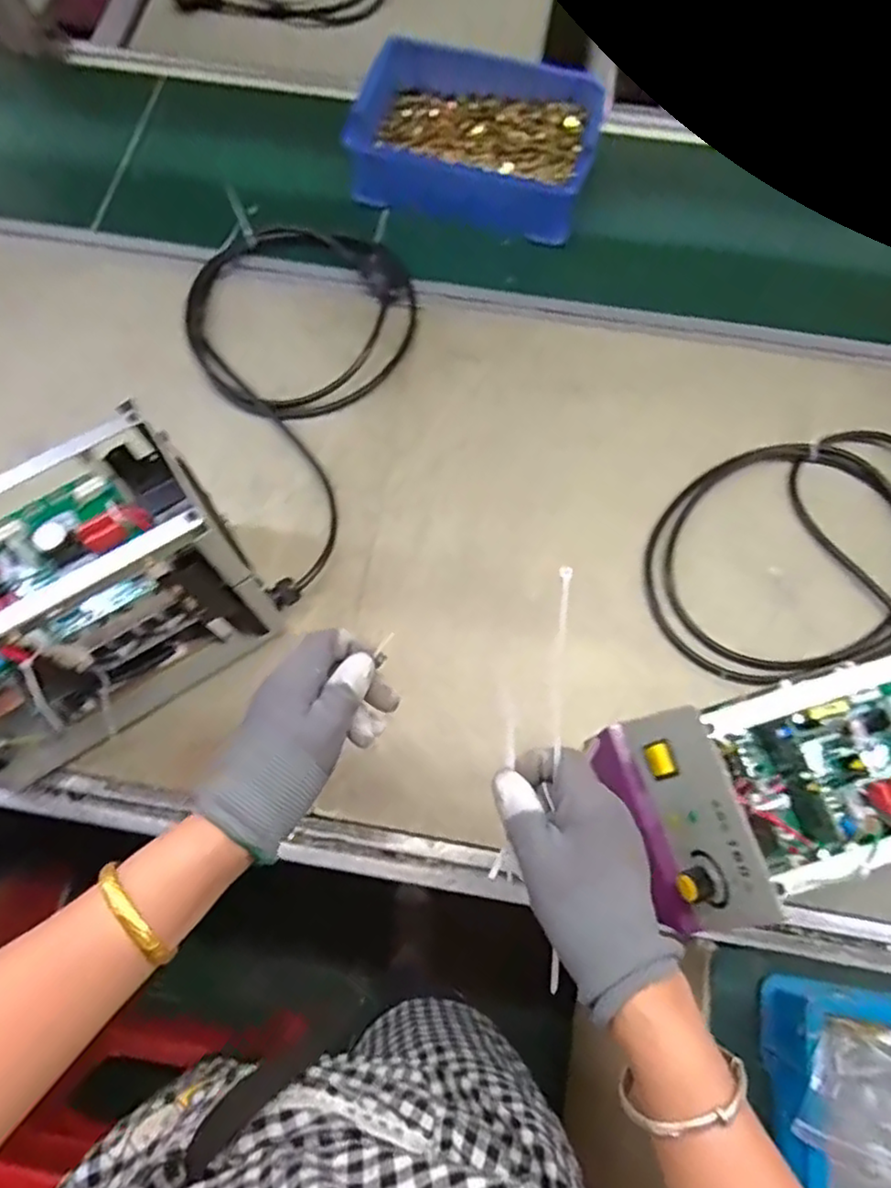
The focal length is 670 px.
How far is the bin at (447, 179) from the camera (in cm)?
85.9
